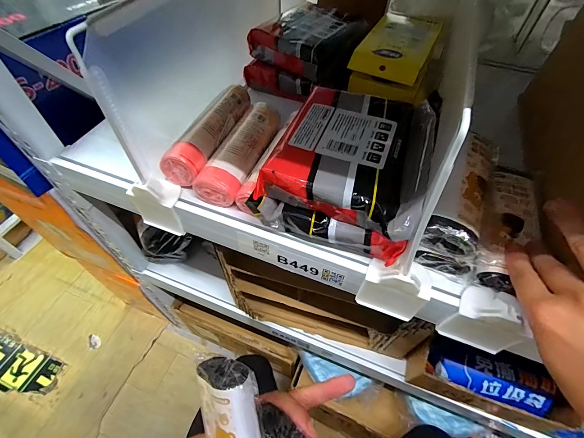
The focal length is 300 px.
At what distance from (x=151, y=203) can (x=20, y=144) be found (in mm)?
189

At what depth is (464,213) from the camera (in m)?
0.26

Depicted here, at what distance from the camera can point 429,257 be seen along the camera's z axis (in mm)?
281

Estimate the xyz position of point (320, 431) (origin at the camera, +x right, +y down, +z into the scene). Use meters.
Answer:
(0.076, 0.571, 0.812)

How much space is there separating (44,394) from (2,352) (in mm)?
215

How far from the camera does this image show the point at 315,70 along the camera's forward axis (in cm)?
40.4

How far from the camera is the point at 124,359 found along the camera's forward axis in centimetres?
92.2

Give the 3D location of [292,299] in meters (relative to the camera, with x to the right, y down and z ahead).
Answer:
(0.000, 0.135, 0.504)

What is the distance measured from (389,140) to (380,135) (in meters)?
0.01

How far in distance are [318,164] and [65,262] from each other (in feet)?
4.07

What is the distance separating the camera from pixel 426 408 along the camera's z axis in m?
0.58

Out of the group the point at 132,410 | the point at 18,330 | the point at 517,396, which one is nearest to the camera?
the point at 517,396

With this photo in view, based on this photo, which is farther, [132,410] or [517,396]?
[132,410]

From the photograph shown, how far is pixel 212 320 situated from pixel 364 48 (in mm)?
653

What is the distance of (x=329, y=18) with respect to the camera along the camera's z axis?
1.519 ft

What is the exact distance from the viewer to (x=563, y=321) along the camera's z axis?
19.5 centimetres

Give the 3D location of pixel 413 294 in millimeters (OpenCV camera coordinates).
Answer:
(111, 69, 274)

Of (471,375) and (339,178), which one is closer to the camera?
(339,178)

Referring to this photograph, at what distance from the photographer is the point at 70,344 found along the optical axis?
943 millimetres

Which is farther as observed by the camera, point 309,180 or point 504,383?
point 504,383

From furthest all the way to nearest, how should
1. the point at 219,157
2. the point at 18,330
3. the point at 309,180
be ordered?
the point at 18,330, the point at 219,157, the point at 309,180

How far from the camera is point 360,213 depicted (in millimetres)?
260

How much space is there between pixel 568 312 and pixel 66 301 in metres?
1.28
